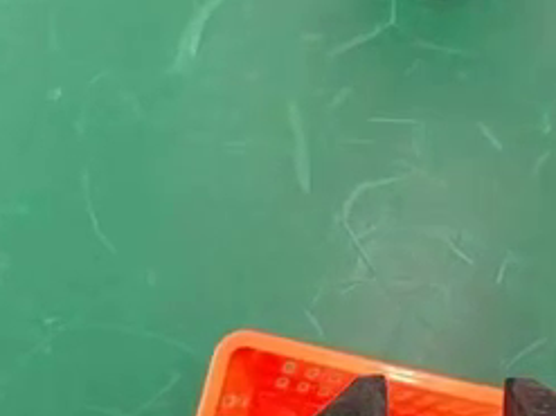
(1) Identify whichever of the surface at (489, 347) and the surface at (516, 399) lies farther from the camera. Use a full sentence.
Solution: Of the surface at (489, 347) and the surface at (516, 399), the camera is farther from the surface at (489, 347).
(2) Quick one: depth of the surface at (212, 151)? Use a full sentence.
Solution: From the viewpoint of this photo, the surface at (212, 151) is 10.7 inches away.
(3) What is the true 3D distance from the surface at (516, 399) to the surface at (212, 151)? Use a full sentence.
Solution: As the crow flies, the surface at (516, 399) to the surface at (212, 151) is 7.6 inches.
